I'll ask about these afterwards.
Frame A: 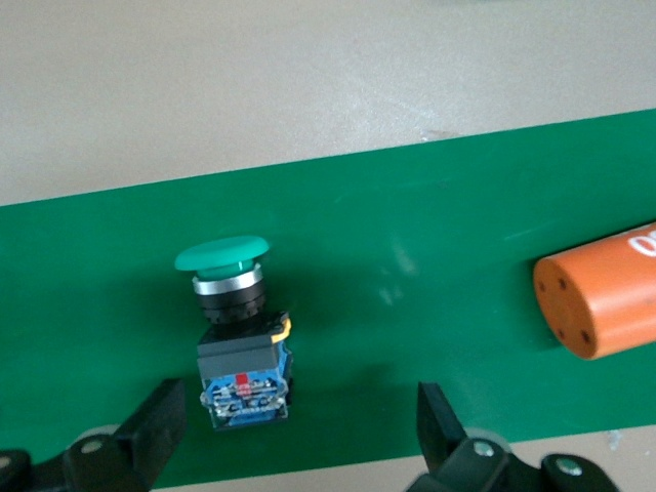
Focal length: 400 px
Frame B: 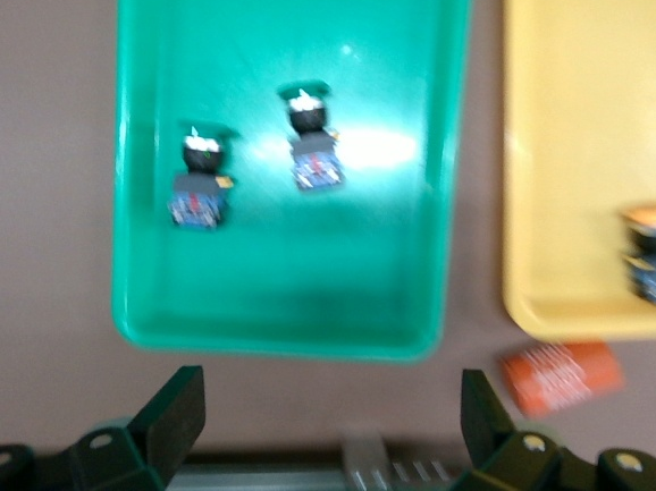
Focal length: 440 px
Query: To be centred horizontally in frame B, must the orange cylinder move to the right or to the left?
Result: left
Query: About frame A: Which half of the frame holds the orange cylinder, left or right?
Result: right
